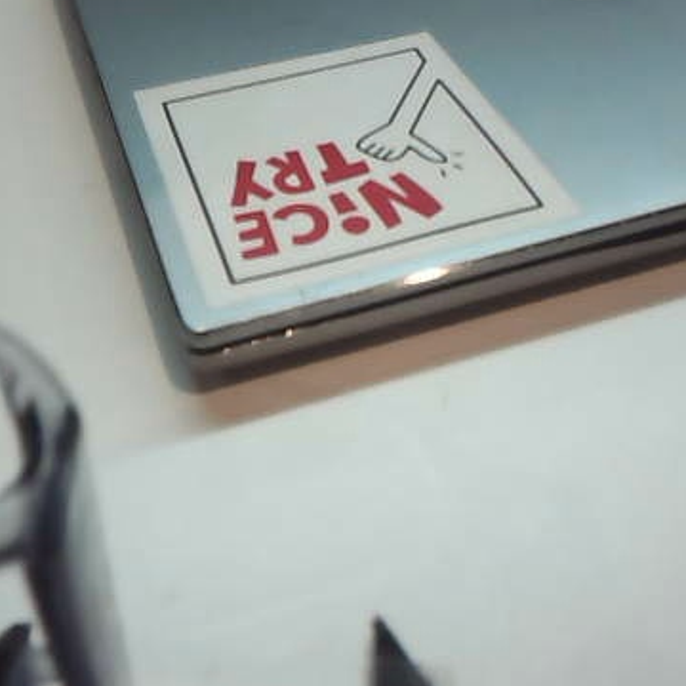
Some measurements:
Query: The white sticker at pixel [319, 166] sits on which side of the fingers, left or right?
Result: right
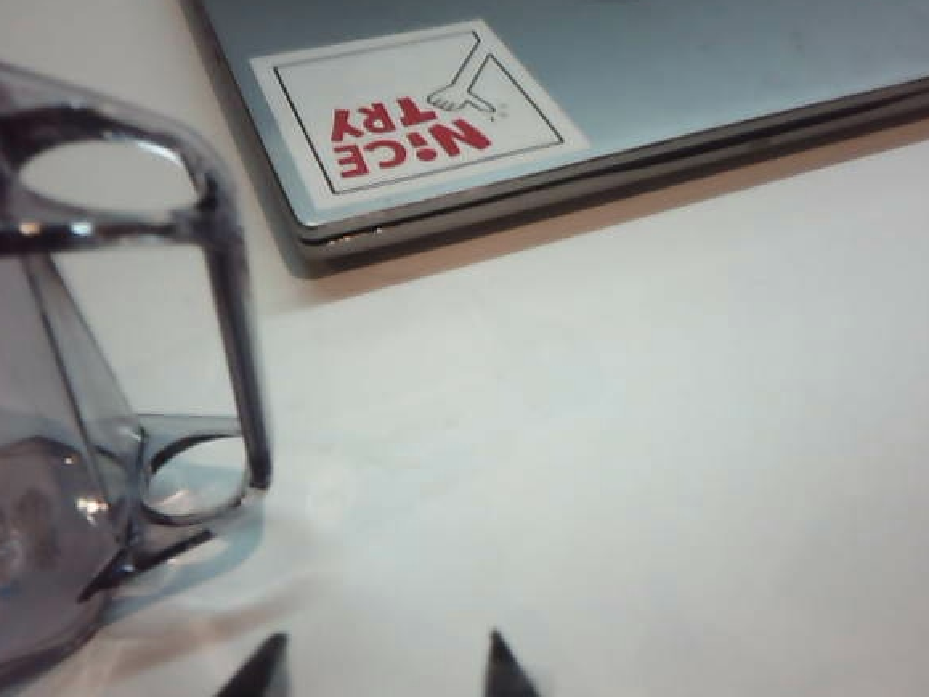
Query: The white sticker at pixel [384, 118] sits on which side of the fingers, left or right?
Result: left
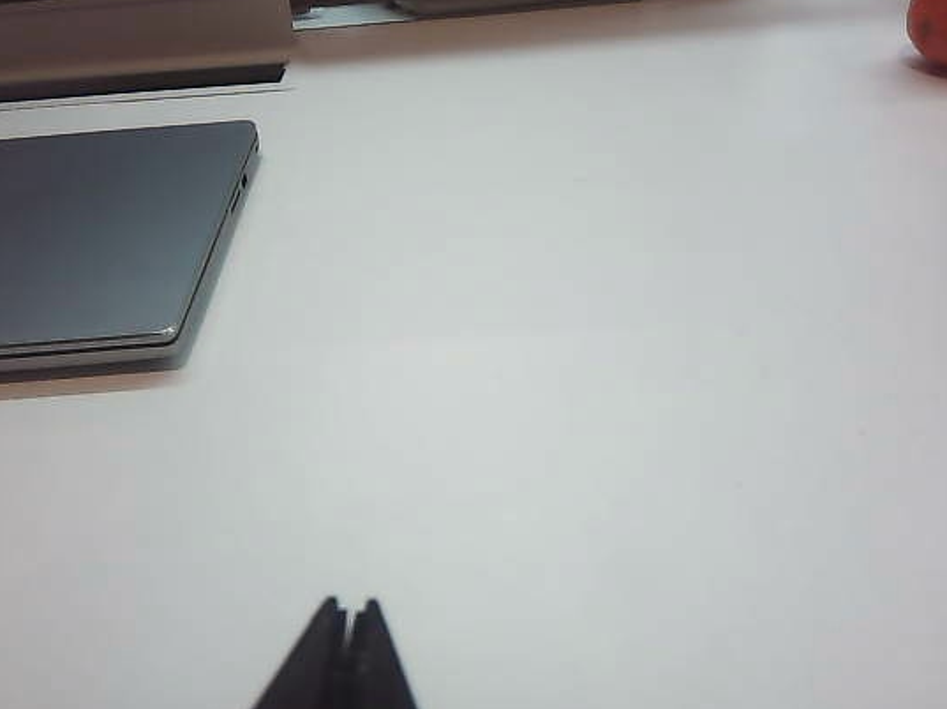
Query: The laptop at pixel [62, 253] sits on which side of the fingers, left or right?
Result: left
